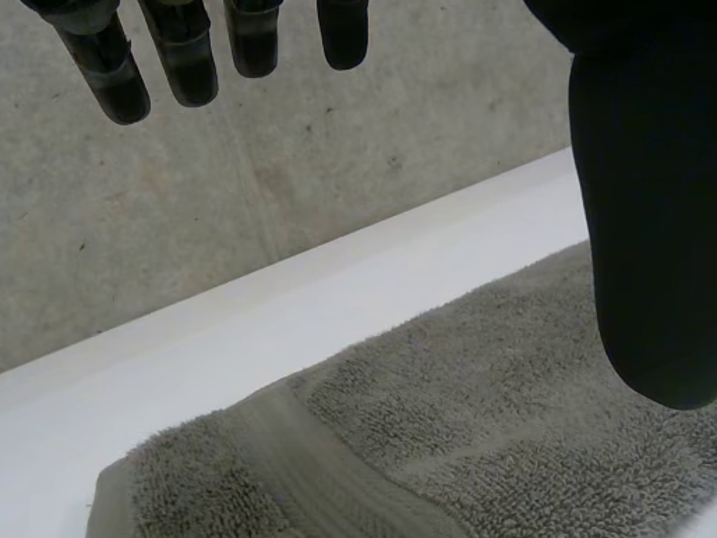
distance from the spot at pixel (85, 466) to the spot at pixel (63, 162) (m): 0.375
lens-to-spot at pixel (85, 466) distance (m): 0.359
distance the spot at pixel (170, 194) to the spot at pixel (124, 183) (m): 0.052
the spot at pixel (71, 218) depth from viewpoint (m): 0.610
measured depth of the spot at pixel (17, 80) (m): 0.573
